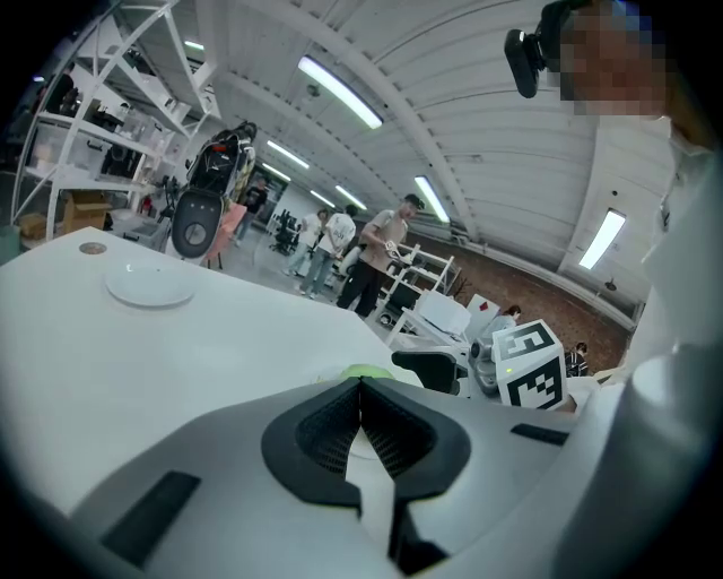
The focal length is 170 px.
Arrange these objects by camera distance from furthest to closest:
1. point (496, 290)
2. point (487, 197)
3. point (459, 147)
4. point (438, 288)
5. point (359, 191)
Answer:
point (359, 191)
point (438, 288)
point (496, 290)
point (487, 197)
point (459, 147)

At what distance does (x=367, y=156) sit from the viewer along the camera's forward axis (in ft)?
9.66

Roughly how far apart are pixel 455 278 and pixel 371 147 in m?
3.28

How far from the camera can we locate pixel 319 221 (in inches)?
121.87

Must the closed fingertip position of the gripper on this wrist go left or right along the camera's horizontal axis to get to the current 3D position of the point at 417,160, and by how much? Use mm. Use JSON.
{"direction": "right", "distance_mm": 937}

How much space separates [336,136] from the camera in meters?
2.65

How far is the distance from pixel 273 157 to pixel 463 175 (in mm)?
5337

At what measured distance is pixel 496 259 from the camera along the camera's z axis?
301.8 cm

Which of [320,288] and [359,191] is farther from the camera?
[359,191]

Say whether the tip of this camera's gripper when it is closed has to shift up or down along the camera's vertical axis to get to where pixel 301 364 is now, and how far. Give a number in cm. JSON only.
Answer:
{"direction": "down", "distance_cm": 6.0}

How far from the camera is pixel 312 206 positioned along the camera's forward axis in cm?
476.6

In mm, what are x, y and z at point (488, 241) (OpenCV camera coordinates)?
(3029, -1192, 3407)

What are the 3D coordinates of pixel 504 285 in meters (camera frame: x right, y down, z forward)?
(2.978, -0.128, 2.926)

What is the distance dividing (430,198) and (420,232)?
6.882 ft

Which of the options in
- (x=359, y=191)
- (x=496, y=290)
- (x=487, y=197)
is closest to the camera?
(x=487, y=197)

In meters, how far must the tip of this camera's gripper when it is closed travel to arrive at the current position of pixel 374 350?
0.35

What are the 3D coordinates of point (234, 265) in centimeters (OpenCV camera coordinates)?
(-194.6, -41.1, 227.8)

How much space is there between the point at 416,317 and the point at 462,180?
2458mm

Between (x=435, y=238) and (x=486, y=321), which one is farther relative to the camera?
(x=435, y=238)

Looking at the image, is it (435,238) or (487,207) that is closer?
(487,207)

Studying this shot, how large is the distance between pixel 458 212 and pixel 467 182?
2.118 ft

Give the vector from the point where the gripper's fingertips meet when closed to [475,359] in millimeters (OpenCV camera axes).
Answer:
(122, 23, 56)

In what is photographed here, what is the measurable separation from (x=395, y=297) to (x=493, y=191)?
8.675ft

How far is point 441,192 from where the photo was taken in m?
2.80

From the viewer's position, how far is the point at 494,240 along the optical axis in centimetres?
320.8

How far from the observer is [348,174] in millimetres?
3930

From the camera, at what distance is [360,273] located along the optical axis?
1.85 m
